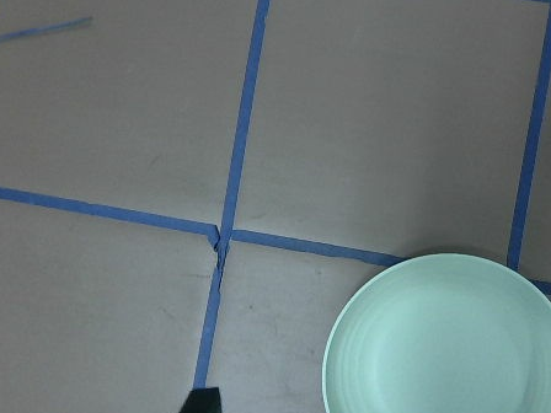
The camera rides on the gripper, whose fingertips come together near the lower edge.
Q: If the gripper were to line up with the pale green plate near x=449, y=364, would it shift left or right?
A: Right.
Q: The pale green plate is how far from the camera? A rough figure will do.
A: Around 47 cm.
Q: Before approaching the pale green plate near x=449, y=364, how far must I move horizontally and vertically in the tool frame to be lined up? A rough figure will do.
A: 7 cm to the right, 11 cm down.
